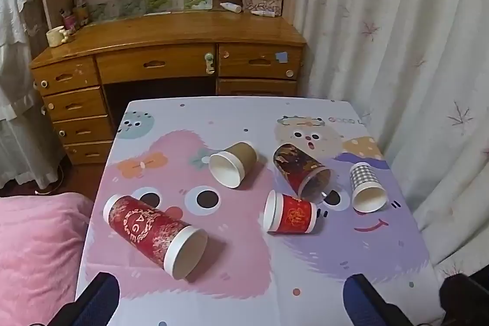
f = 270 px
How much jaw opening does the short red cup at <286, 214> require? My estimate is 0.065 m.
Looking at this photo, what's the depth of the tall red cup at <173, 243>? That's 0.391 m.
In three-dimensional space, how far apart are the tall red cup at <173, 243> and the wooden dresser at <252, 54>? About 0.938 m apart.
Work out how long the short red cup at <286, 214> is. Roughly 0.095 m at its longest.
Of the wooden dresser at <252, 54> and the short red cup at <286, 214>, which lies nearer to the camera? That's the short red cup.
